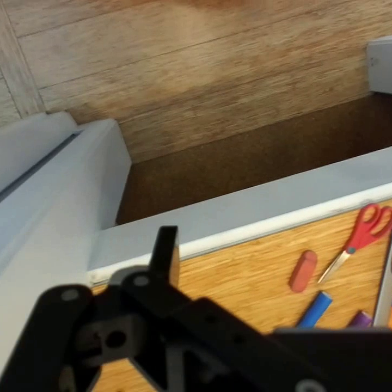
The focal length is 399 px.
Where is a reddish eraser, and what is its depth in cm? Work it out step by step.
Position in the image: (302, 271)
Endpoints: (293, 292), (314, 251)
Span in the image = sqrt((314 - 293)^2 + (292 - 251)^2) = 46 px
Actual span ≈ 6.0 cm
Depth = focal length * actual span / span in the image = 399 * 6.0 / 46 = 52.0 cm
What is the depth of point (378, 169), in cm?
58.3
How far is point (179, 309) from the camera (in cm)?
9.6
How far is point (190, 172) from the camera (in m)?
1.25
